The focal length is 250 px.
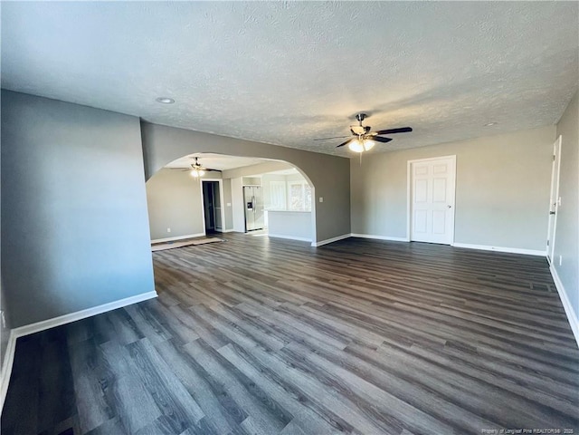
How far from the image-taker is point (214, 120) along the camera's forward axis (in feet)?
11.7

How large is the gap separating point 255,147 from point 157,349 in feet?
12.4

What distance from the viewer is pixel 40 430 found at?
5.03 ft

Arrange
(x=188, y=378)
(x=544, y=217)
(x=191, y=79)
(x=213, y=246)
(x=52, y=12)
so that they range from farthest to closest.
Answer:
1. (x=213, y=246)
2. (x=544, y=217)
3. (x=191, y=79)
4. (x=188, y=378)
5. (x=52, y=12)

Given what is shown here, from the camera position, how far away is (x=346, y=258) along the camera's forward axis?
527cm

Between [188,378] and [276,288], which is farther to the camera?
[276,288]

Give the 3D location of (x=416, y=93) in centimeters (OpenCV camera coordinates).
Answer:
(140, -136, 278)

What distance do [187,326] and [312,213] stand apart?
14.3 feet

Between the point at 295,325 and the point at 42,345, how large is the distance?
246cm

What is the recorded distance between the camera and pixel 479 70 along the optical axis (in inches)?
90.0

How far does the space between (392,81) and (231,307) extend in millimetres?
3093

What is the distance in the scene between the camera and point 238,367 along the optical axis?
2045 millimetres

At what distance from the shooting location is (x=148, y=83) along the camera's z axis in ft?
7.91

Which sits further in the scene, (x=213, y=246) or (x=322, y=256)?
(x=213, y=246)

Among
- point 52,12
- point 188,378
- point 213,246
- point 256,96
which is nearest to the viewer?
point 52,12

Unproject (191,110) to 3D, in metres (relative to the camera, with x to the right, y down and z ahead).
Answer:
(-1.22, -1.33, 3.14)

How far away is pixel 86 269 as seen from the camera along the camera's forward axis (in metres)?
3.01

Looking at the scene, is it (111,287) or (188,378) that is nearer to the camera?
(188,378)

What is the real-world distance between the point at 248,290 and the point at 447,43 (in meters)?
3.50

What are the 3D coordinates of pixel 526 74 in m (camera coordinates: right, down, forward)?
(2.27, -1.36, 2.41)

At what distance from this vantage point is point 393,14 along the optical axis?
1570 millimetres

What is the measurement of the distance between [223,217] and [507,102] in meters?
8.65

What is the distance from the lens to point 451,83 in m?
2.56
